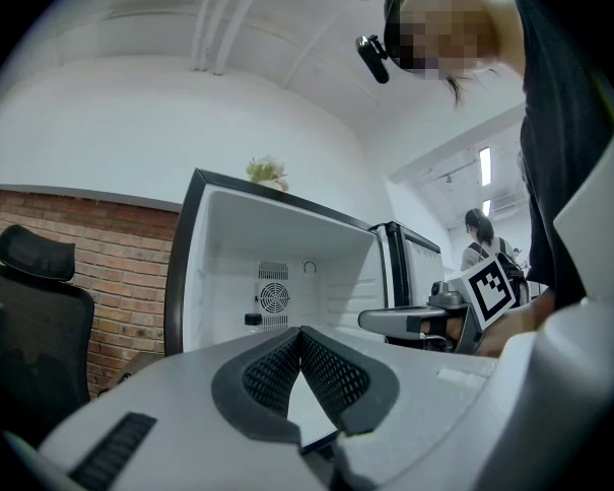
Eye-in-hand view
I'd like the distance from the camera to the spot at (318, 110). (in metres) 1.486
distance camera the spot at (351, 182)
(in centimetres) 135.4
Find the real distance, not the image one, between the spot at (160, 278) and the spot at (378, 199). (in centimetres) 168.2
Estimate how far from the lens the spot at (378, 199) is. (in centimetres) 135.3
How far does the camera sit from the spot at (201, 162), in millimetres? 654
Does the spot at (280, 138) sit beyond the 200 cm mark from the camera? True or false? False.
